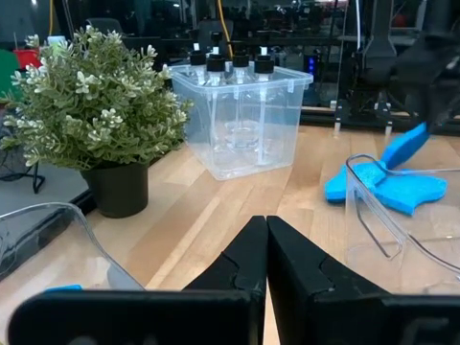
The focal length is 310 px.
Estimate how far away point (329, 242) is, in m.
0.350
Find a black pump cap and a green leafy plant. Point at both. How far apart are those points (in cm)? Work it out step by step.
Black pump cap: pixel (217, 62), depth: about 49.6 cm
Green leafy plant: pixel (99, 118), depth: about 30.4 cm
Gap across the image: about 16.2 cm
Depth gap = 49.6 - 30.4 = 19.2 cm
Straight-line distance = sqrt(gap across the image^2 + depth gap^2) = sqrt(16.2^2 + 19.2^2) = 25.1 cm
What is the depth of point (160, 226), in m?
0.387
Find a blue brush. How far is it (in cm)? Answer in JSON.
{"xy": [402, 149], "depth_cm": 45.0}
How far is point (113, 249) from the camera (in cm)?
34.9
